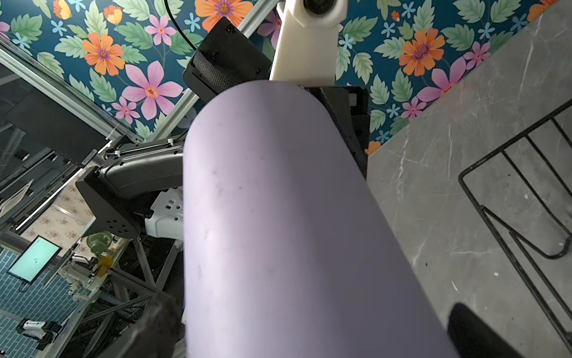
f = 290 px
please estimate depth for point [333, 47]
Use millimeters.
196 millimetres
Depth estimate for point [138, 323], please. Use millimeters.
85 millimetres
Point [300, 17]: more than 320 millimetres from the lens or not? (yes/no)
No
